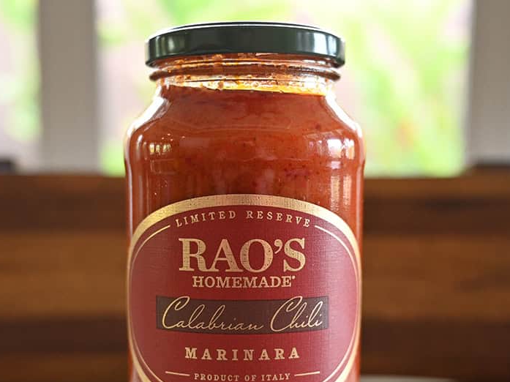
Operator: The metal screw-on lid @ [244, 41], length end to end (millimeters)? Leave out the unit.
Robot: 66
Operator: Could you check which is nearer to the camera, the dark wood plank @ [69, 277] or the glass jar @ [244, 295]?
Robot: glass jar
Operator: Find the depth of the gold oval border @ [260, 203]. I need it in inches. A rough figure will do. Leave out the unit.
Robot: 16
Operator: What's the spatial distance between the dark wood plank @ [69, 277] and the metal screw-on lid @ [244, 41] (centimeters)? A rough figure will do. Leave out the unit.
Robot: 26
